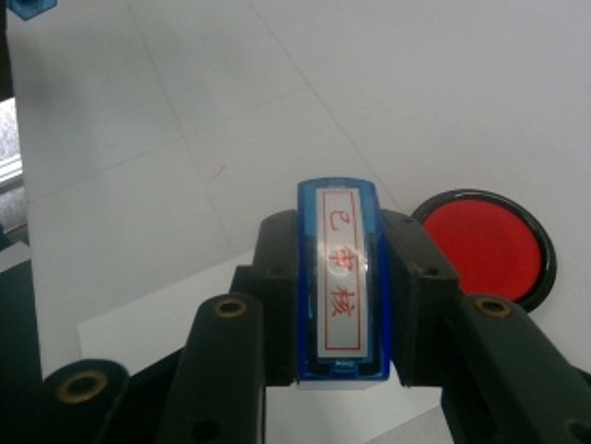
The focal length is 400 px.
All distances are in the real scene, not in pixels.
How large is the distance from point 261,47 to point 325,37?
49mm

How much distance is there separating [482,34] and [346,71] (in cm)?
10.1

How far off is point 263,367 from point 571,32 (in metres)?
0.324

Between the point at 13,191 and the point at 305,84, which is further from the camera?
the point at 13,191

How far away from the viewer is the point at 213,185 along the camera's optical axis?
0.242 m

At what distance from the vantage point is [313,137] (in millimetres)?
251

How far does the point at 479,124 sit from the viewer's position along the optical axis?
0.240 m

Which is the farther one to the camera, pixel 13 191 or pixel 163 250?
pixel 13 191

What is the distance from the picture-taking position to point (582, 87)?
24.5cm

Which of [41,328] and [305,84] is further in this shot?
[305,84]

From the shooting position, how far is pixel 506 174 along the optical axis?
0.221m

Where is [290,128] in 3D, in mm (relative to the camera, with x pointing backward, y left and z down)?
(-257, 3, -60)

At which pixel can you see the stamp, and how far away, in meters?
[344, 278], 0.087 meters

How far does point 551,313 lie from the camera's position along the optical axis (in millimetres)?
181

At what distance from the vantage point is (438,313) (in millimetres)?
75

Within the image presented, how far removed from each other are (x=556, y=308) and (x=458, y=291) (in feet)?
0.466

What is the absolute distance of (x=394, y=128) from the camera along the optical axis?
247mm

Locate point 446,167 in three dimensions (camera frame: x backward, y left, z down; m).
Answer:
(-0.228, -0.086, -0.031)
